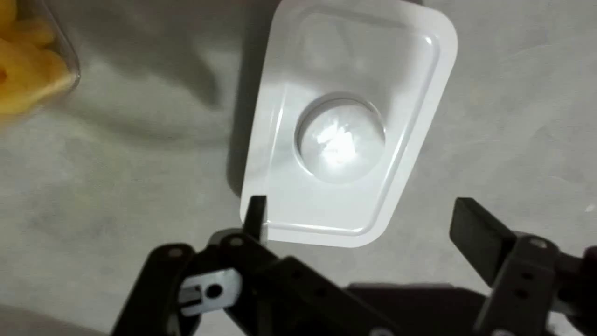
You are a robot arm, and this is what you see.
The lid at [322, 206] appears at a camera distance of 23.2cm.
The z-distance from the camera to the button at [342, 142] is 20.1cm.
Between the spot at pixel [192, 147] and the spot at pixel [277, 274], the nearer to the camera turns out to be the spot at pixel [277, 274].
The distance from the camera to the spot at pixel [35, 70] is 16.2cm.
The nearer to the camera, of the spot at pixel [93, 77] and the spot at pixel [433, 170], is the spot at pixel [93, 77].
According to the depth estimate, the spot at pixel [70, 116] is 21.3cm from the camera.
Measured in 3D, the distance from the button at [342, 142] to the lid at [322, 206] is 5.2cm.
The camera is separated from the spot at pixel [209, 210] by 25.7cm.
